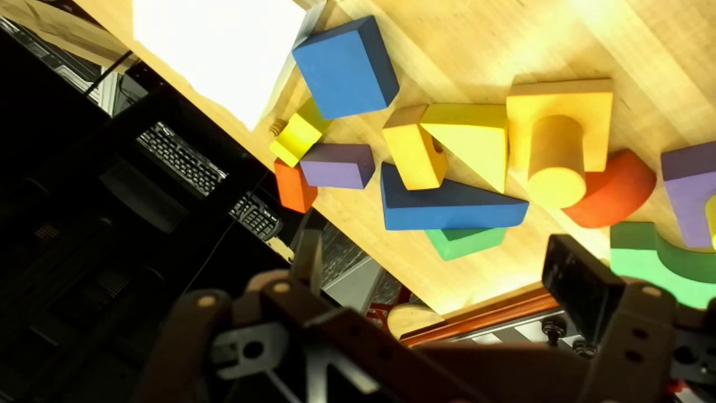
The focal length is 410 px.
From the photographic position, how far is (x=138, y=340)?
786 millimetres

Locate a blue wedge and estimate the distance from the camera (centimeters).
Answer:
[456,218], 43.5 centimeters

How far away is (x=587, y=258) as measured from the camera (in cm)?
13.4

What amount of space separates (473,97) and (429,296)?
0.34 m

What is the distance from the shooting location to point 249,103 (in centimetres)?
44.7

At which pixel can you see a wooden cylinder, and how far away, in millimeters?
[556, 162], 288 millimeters

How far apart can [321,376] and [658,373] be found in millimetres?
68

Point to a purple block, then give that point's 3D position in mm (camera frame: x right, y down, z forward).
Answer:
[337, 165], at (-23, -40, 453)

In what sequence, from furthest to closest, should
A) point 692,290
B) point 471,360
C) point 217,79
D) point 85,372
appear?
point 85,372, point 217,79, point 692,290, point 471,360

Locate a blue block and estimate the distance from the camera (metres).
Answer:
[347,73], 0.369 metres

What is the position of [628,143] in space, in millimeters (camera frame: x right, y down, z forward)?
(228, -50, 347)

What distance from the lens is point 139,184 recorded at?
92.9cm

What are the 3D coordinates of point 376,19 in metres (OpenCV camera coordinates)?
(0.016, -0.162, 0.363)

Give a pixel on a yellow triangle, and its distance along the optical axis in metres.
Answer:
(475, 129), 0.352 metres

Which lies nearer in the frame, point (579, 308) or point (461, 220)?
point (579, 308)

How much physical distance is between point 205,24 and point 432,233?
322 mm

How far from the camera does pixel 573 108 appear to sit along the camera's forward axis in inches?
12.68

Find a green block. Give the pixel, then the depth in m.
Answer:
[469,243], 0.453 m

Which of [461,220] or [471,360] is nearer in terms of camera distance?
[471,360]

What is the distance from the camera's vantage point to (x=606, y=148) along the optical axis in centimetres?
33.2

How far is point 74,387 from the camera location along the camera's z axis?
27.28 inches

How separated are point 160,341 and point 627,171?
37.0 centimetres

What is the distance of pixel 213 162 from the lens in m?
1.07
